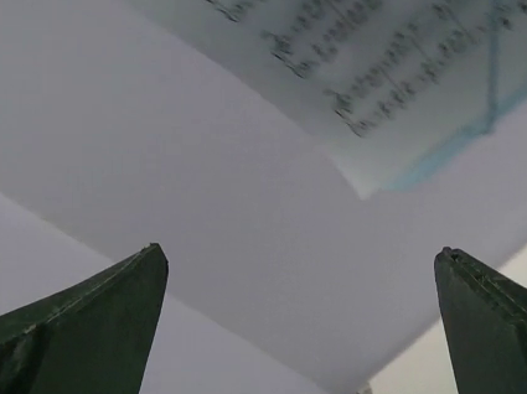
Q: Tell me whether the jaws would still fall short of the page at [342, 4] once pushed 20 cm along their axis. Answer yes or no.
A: No.
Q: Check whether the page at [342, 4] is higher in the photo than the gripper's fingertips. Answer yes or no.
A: Yes.
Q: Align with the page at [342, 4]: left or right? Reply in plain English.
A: With the gripper as reference, the page at [342, 4] sits to the right.
